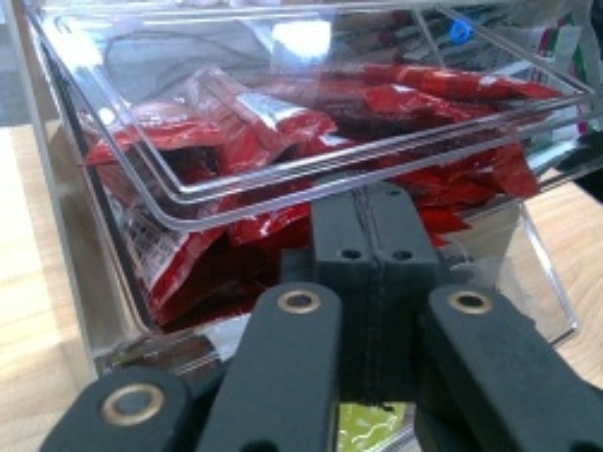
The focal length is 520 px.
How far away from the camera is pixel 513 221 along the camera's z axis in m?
0.321

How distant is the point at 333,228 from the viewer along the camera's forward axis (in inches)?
3.80

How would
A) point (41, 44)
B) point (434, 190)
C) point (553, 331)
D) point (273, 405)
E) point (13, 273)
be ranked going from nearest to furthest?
point (273, 405) → point (41, 44) → point (434, 190) → point (553, 331) → point (13, 273)

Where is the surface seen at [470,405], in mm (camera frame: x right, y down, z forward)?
(21, 22, 62)

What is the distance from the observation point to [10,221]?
38.8 cm

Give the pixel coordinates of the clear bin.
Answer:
(317, 96)

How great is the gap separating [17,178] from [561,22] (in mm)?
395

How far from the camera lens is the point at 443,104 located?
15.6cm

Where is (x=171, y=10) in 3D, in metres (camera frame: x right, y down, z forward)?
(-0.037, -0.062, 0.151)

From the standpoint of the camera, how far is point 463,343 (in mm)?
67

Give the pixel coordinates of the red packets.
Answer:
(293,123)

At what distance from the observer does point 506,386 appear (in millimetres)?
59

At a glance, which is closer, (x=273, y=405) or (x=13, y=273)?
(x=273, y=405)

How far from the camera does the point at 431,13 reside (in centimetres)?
20.6

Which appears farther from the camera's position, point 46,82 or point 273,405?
point 46,82

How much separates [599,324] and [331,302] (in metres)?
0.443

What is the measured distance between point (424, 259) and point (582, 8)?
224mm

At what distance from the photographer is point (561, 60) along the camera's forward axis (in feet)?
0.787

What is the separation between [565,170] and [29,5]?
19.5 centimetres
